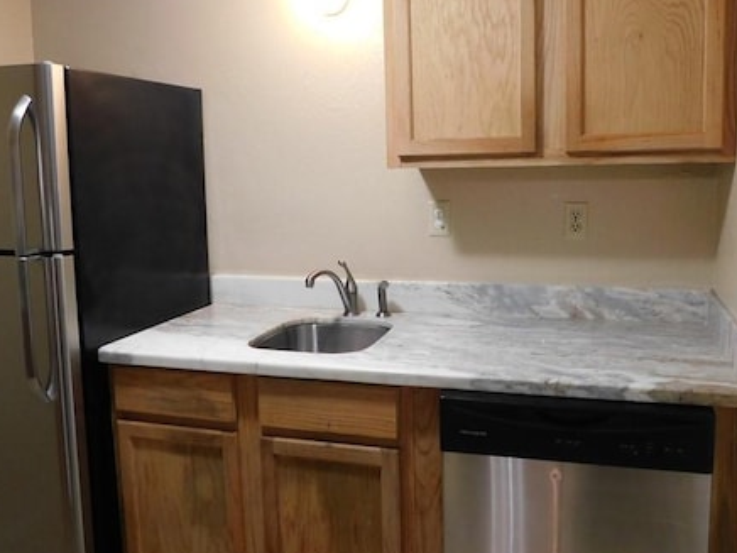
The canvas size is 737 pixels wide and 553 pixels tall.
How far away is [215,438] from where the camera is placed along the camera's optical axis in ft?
6.58

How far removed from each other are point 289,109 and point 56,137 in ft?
2.89

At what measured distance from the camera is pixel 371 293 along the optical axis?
247 cm

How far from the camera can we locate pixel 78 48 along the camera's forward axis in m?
2.74

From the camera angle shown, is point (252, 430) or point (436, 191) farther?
point (436, 191)

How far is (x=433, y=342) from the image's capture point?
6.72 feet

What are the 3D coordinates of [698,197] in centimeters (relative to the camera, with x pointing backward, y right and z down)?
(-211, 104, -25)

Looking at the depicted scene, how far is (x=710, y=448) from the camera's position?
1.55 meters

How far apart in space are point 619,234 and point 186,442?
59.0 inches

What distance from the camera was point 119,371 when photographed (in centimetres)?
207

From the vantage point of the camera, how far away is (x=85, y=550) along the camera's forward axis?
206 centimetres

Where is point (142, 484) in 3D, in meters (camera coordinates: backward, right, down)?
(-2.11, -0.68, 0.63)

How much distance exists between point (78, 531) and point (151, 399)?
430 millimetres

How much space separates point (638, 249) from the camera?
2.19 metres

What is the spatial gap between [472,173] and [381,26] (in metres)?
0.61

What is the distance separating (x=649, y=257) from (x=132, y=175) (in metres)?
1.68

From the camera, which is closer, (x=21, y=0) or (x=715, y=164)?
(x=715, y=164)

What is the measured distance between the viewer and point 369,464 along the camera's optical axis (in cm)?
186

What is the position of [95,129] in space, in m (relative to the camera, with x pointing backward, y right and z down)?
(-2.01, -0.80, -0.43)

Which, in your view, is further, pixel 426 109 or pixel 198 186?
pixel 198 186

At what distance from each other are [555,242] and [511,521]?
3.11 feet
